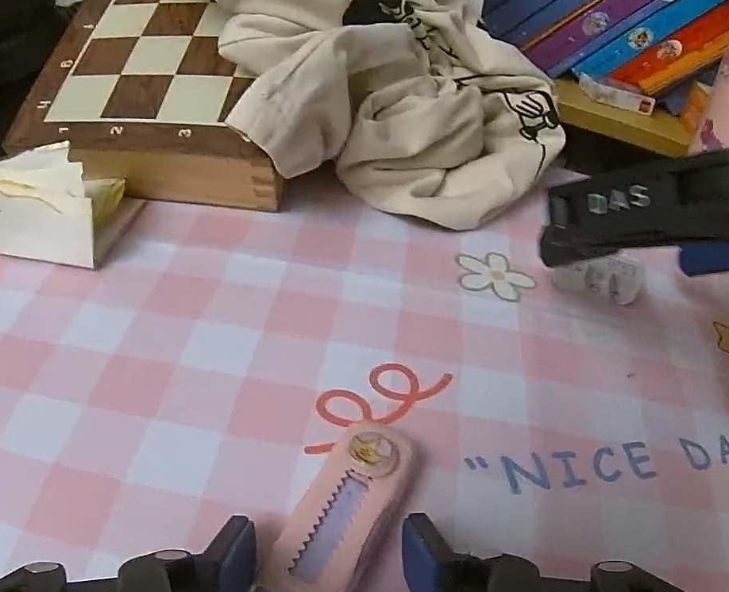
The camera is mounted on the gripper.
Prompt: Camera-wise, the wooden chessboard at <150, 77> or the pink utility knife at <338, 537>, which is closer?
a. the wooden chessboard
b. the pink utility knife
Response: b.

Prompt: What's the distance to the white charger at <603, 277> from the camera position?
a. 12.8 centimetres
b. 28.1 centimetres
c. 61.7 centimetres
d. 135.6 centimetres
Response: b.

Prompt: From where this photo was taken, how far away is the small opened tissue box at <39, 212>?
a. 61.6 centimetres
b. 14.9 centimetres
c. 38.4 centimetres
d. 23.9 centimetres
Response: d.

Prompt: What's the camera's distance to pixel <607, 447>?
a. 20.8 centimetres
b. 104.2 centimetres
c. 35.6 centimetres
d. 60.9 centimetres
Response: a.

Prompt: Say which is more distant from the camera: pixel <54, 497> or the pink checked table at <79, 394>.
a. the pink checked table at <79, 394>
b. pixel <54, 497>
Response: a.

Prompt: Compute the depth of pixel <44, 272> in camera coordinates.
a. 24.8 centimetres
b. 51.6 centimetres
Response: a.

